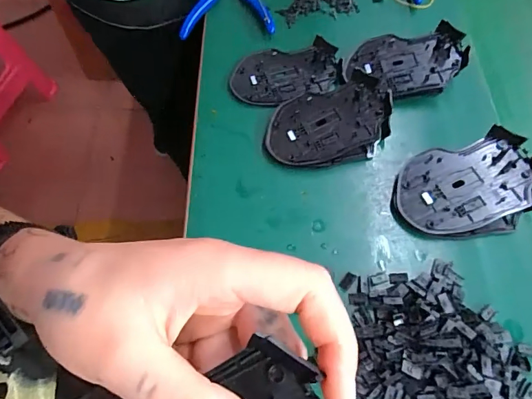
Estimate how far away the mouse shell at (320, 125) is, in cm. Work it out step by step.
Opposite edges: (267, 155), (392, 101)
True size ≈ 12.7 cm
Size in pixels = sqrt((392 - 267)^2 + (155 - 101)^2) = 136 px
Focal length ≈ 400 px
Distance = focal length * true size / size in pixels = 400 * 12.7 / 136 = 37.4 cm
